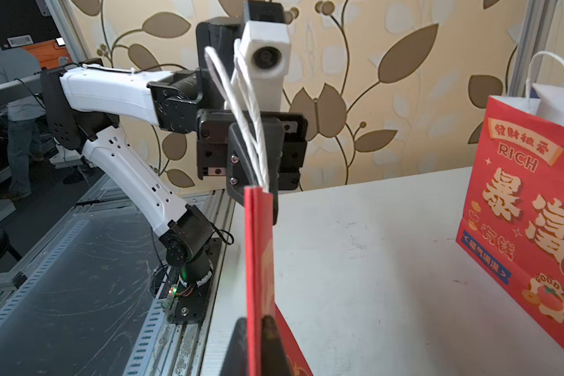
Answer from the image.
Input: Compute the lateral displacement of the bag at [556, 227] from the center of the fingertips.
Options: 36.6cm left | 36.6cm right
Output: 36.6cm right
Input: Compute the distance along the gripper's forward axis from the finger tips to the bag at [556, 227].
Options: 22.4cm | 13.2cm
Output: 22.4cm
